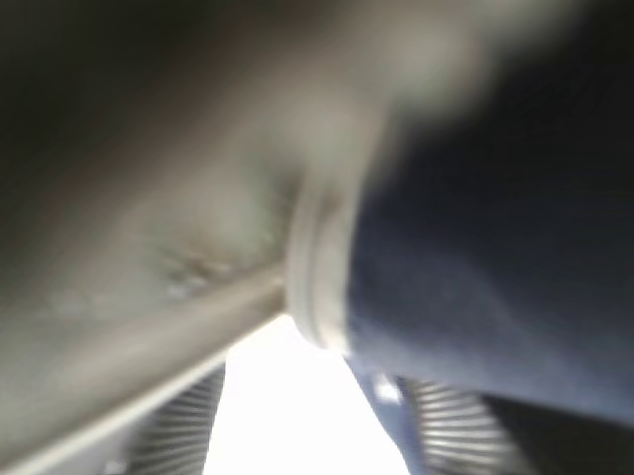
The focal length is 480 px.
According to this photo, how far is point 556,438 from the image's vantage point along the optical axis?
6.2cm

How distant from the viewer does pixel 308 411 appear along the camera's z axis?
0.17 meters

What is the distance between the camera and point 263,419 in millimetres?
175

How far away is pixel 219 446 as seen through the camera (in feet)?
0.57

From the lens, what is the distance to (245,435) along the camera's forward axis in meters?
0.17

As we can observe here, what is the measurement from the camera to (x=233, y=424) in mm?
177

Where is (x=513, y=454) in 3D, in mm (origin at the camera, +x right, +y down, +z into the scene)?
(24, 29, 61)

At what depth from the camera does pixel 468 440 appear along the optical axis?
7.7 cm

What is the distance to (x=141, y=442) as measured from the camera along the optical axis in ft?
0.21

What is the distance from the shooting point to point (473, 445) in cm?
7.5
